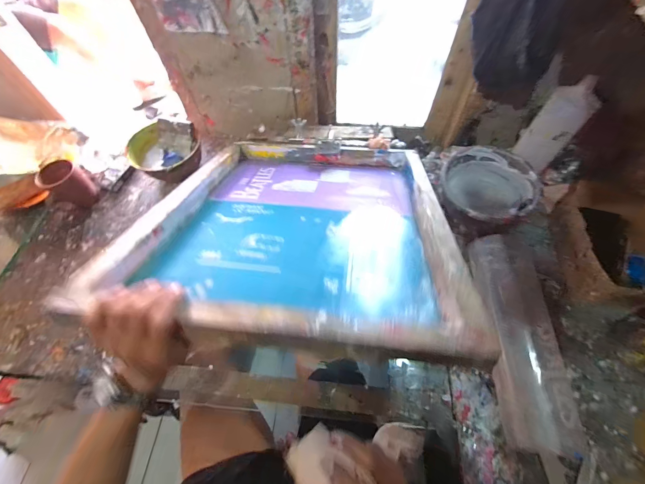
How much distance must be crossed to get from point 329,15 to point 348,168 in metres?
0.360

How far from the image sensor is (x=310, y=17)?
0.629 meters

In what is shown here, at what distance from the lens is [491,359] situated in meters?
0.264

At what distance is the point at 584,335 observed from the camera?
1.719 feet

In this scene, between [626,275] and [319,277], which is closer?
[319,277]

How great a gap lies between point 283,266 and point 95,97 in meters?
2.102

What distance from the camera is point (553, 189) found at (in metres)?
0.687

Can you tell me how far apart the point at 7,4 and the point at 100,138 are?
2.194ft

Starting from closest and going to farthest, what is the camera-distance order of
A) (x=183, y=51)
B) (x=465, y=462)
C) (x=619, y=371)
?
(x=465, y=462), (x=619, y=371), (x=183, y=51)

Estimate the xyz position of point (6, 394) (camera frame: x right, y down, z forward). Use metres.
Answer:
(-1.034, 0.500, 0.949)

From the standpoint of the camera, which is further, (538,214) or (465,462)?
(538,214)

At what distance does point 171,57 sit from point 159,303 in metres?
0.700

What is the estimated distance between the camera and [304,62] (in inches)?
27.51

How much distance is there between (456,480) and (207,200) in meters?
0.625

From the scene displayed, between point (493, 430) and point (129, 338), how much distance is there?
0.534 m

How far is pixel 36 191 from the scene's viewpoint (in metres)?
0.687

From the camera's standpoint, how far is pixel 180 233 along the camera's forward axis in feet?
1.529

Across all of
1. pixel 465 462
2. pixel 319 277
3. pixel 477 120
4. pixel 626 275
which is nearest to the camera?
pixel 319 277

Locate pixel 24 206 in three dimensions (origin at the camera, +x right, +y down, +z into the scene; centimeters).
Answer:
(-68.6, -8.3, 66.7)

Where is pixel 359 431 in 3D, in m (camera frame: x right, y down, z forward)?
(0.072, 0.368, 0.564)

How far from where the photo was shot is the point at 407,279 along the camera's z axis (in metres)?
0.390

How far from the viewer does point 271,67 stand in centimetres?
73.1

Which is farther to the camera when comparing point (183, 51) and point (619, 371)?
point (183, 51)
